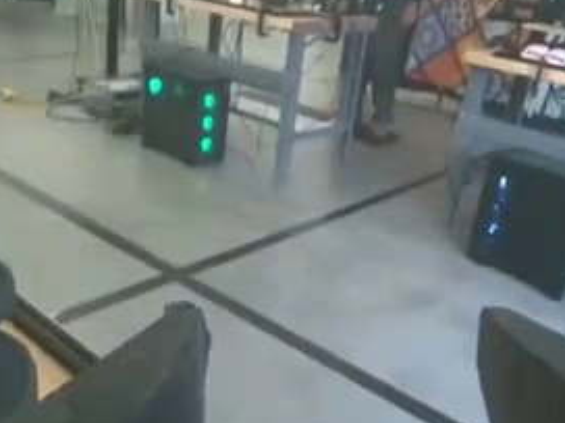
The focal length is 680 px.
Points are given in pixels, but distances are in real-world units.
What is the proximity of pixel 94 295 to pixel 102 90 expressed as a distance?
2.093 m

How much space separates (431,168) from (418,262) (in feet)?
4.253

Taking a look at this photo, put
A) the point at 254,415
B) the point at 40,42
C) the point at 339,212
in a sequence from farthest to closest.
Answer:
the point at 40,42 > the point at 339,212 > the point at 254,415

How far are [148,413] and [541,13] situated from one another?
3.242 meters

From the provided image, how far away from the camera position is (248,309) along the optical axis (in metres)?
2.389

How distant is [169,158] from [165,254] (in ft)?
3.595

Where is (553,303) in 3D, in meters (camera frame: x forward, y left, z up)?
(2.696, -1.080, -0.370)

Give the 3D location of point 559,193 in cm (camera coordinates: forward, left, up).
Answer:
(267.8, -109.0, 6.8)

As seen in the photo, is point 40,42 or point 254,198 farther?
point 40,42

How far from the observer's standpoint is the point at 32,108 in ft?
13.688

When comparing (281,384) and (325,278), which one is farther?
(325,278)

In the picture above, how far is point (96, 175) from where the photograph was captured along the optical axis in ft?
11.013

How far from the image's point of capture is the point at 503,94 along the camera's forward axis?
10.548 feet

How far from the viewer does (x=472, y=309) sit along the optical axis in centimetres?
258.2

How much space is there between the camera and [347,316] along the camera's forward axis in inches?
95.52

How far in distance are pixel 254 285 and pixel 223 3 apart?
154.7 cm

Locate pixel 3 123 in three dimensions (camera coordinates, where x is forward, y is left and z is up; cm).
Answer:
(390.8, 161.4, 50.7)

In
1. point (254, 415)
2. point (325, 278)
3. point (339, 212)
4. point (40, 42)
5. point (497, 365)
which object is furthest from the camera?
point (40, 42)

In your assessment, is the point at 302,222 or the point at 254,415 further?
the point at 302,222

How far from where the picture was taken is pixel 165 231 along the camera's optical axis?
289.8 cm

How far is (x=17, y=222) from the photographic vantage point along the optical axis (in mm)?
2785

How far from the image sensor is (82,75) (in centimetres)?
451.6

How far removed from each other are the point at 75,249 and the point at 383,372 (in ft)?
4.232
